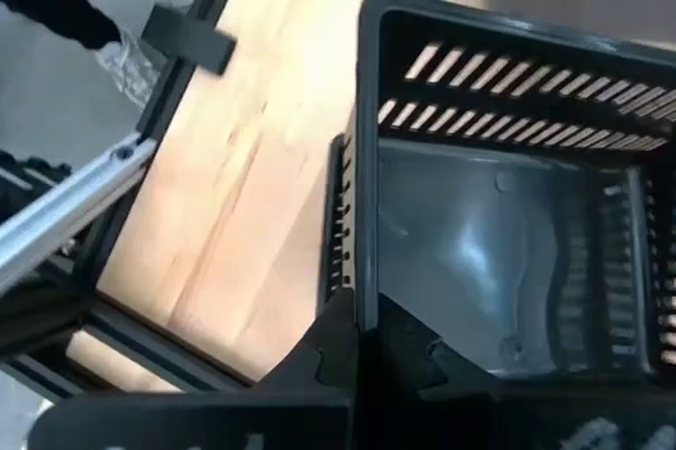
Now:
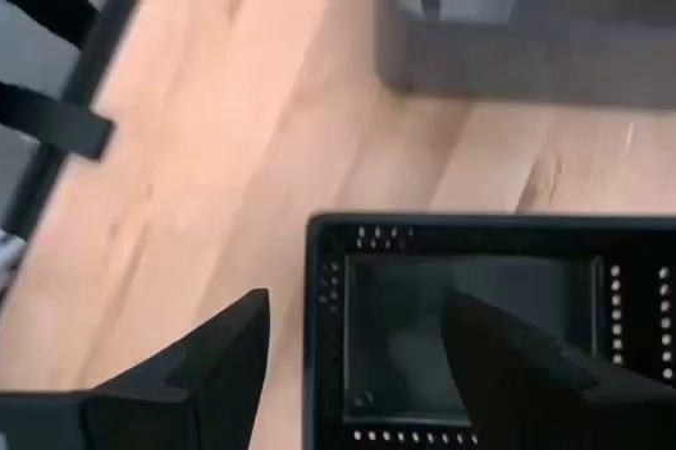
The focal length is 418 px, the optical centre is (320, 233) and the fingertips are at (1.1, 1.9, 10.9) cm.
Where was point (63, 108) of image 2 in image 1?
[194, 23]
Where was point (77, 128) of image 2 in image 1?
[204, 43]
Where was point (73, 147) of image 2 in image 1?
[200, 61]
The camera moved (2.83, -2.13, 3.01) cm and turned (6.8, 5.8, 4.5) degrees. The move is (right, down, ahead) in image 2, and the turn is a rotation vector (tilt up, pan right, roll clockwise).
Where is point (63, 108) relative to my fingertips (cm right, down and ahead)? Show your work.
Same point in image 1: (194, 23)
Lens distortion: small
With the camera's turn undone = (194, 23) rotated by (-6.8, -5.8, -4.5) degrees = (140, 87)
Parallax in x = 140 - 63 = 77 px
Pixels from centre = 140 - 320 = -180 px
Depth = (focal length · move right - pixels from centre · move ahead) / parallax = (418 · 2.83 - (-180) · 3.01) / 77 = (1182.94 - (-541.8)) / 77 = 1724.74 / 77 = 22.4 cm
Right of the camera ≈ -14.0 cm
Down from the camera ≈ -6.8 cm
Offset = (right, down, depth) - fingertips = (-14.0, -6.8, 22.4) - (1.1, 1.9, 10.9) = (-15.1, -8.7, 11.5) cm
If I closed now, would that point be between the fingertips? no
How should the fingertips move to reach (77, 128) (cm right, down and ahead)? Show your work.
Same point in image 1: (204, 43)
Lens distortion: small
With the camera's turn undone = (204, 43) rotated by (-6.8, -5.8, -4.5) degrees = (151, 106)
Parallax in x = 151 - 77 = 74 px
Pixels from centre = 151 - 320 = -169 px
Depth = (focal length · move right - pixels from centre · move ahead) / parallax = (418 · 2.83 - (-169) · 3.01) / 74 = (1182.94 - (-508.69)) / 74 = 1691.63 / 74 = 22.9 cm
Right of the camera ≈ -13.5 cm
Down from the camera ≈ -5.8 cm
Offset = (right, down, depth) - fingertips = (-13.5, -5.8, 22.9) - (1.1, 1.9, 10.9) = (-14.6, -7.7, 12.0) cm
If I closed now, would that point be between the fingertips? no
